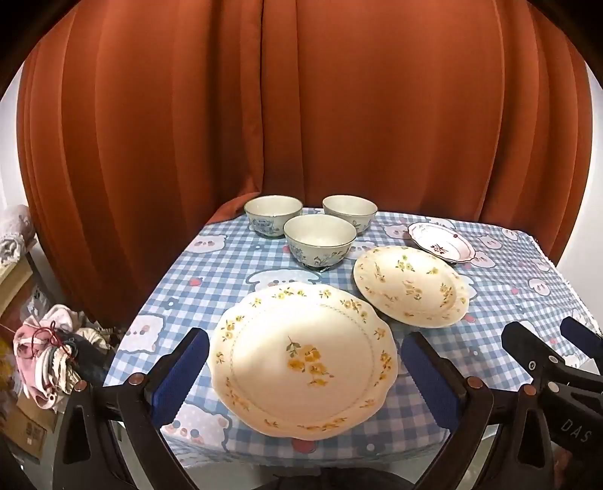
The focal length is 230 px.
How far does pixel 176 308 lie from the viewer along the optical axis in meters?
0.323

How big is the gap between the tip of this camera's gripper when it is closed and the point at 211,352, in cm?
15.6

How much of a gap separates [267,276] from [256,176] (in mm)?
284

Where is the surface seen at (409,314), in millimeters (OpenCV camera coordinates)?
(141, 69, 282)

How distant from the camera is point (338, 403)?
0.686ft

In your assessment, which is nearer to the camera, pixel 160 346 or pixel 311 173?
pixel 160 346

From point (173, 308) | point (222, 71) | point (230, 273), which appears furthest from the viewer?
point (222, 71)

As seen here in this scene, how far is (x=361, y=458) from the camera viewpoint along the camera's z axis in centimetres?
16.6

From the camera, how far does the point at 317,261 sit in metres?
0.368

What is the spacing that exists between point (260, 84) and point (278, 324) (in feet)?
1.700

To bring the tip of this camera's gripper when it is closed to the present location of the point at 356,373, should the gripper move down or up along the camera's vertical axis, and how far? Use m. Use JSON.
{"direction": "down", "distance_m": 0.090}

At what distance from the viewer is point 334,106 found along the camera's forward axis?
0.466 meters

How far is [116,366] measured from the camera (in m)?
0.217

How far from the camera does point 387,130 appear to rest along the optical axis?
501 mm

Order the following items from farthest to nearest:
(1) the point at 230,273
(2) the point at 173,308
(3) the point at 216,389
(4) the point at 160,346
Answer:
(1) the point at 230,273, (2) the point at 173,308, (4) the point at 160,346, (3) the point at 216,389

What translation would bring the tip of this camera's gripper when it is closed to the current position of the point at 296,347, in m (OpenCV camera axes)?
(-0.009, 0.069, 0.142)

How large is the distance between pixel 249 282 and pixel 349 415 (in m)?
0.266

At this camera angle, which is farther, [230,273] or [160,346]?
[230,273]

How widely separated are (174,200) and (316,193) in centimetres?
39.8

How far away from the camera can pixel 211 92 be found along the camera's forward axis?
45.2 centimetres

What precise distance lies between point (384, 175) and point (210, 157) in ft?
1.585

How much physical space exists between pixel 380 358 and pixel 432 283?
20.8 cm

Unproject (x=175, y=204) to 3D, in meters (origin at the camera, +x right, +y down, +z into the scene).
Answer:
(-0.358, -0.163, 0.561)

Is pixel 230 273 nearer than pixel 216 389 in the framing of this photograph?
No

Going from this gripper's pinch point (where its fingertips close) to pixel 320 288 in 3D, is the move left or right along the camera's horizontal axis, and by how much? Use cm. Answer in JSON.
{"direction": "right", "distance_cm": 2.4}

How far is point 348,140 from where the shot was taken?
525mm

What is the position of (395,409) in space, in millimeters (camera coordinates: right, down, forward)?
(102, 164, 209)
